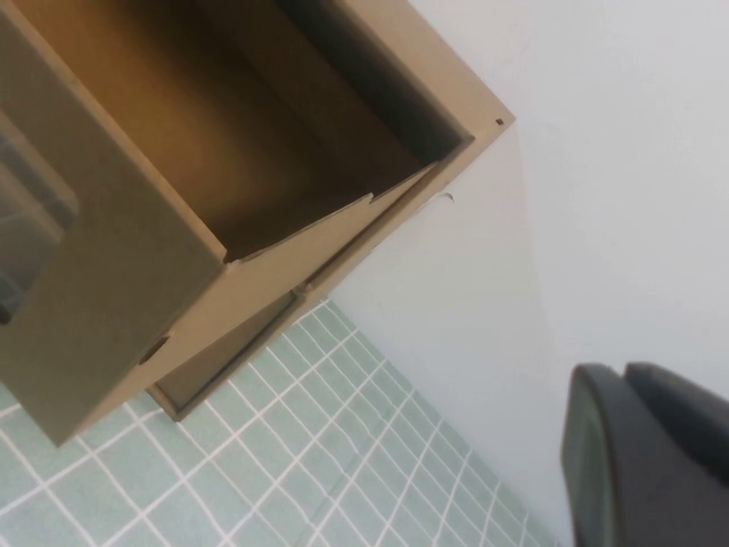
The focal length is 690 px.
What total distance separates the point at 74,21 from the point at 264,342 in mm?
236

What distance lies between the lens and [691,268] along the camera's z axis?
2.077 ft

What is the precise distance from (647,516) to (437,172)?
1.104 ft

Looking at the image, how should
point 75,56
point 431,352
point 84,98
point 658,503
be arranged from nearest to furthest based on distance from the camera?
1. point 658,503
2. point 84,98
3. point 75,56
4. point 431,352

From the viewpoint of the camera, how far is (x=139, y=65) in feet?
1.47

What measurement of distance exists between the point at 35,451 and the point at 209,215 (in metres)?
0.17

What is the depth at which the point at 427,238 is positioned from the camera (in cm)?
73.4

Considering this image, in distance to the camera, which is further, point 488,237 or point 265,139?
point 488,237

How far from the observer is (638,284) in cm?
65.8

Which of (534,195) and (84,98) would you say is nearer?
(84,98)

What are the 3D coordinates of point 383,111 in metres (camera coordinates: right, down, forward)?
(0.018, -0.109, 0.441)

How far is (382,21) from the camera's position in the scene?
1.382ft

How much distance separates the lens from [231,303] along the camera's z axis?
0.27 m

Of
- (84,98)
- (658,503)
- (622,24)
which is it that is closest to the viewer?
(658,503)

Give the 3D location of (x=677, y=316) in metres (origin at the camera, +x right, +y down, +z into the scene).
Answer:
(0.302, 0.033, 0.653)

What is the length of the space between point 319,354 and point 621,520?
25.37 inches

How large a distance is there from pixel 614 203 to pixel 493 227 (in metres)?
0.12

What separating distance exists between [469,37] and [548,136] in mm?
117

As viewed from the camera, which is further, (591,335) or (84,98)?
(591,335)

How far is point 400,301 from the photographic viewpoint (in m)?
0.78

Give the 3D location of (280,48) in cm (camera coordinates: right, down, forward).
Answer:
(-5.1, -15.9, 47.3)

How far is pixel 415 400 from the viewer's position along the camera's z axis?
804mm

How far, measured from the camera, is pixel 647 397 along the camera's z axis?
100 mm
